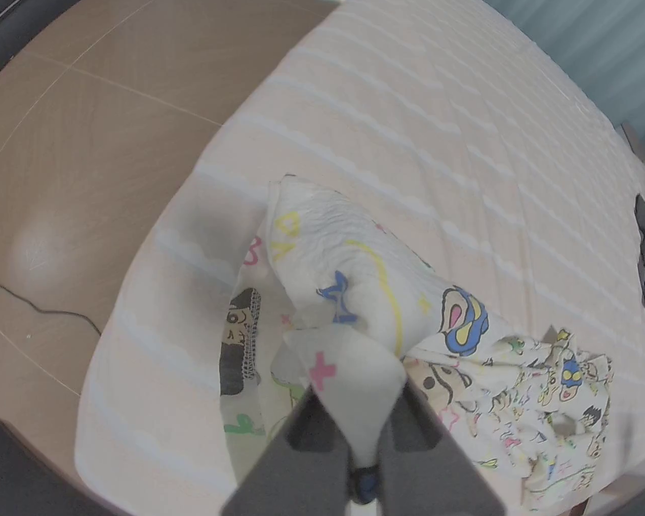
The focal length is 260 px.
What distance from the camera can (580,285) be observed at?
0.34 metres

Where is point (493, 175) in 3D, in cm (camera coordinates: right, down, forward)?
(25.4, -11.7, 32.6)

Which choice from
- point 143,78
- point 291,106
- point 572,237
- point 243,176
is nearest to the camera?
point 243,176

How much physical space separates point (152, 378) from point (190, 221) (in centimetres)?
13.4

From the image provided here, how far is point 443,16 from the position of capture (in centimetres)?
43.1

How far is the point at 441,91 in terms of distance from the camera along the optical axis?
0.34 m

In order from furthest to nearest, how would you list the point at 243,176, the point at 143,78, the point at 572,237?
the point at 143,78 > the point at 572,237 > the point at 243,176

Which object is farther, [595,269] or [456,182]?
[595,269]

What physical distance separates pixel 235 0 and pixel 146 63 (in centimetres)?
57.7

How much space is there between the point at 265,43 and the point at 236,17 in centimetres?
22.6

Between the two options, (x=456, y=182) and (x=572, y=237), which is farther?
(x=572, y=237)

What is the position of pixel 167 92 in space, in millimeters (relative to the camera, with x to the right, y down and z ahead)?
(-539, -523, 715)

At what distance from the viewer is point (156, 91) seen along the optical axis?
0.70m

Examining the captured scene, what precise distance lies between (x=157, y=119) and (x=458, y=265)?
903 millimetres

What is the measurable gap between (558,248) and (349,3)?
0.60 m

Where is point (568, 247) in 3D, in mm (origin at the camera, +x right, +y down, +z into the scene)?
(432, -2, 347)

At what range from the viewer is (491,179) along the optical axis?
0.32m

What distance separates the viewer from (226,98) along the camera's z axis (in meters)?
0.77

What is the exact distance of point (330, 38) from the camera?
0.32m

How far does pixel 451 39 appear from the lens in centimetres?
40.6

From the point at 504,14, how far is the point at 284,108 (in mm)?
1351

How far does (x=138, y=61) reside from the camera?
70.0 centimetres
